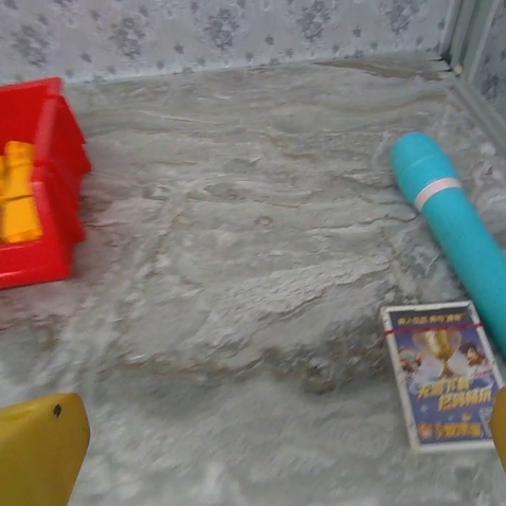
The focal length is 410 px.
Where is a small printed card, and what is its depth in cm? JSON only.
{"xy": [444, 373], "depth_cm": 23.9}
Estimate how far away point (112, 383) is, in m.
0.26
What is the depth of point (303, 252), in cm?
32.3
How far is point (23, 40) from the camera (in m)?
0.49
